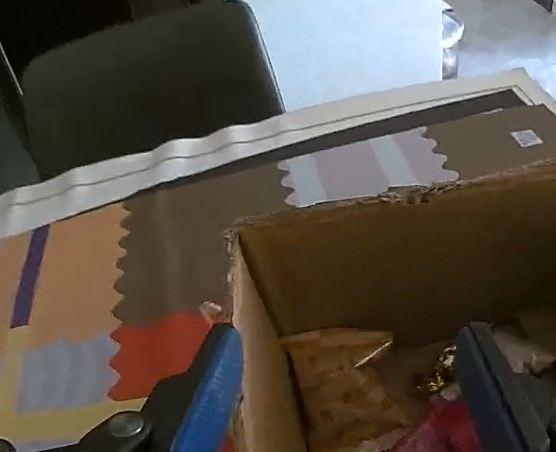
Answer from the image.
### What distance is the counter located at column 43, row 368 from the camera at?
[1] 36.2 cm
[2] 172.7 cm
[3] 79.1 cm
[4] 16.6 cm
[1]

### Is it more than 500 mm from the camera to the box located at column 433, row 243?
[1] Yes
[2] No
[2]

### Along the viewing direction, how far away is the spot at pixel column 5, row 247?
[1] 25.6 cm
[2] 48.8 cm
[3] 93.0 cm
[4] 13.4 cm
[2]

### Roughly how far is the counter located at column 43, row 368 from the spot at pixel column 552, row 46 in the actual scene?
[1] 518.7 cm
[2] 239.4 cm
[2]

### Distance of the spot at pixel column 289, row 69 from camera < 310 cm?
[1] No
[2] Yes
[2]

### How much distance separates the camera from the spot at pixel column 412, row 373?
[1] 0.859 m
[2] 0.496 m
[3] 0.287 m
[3]

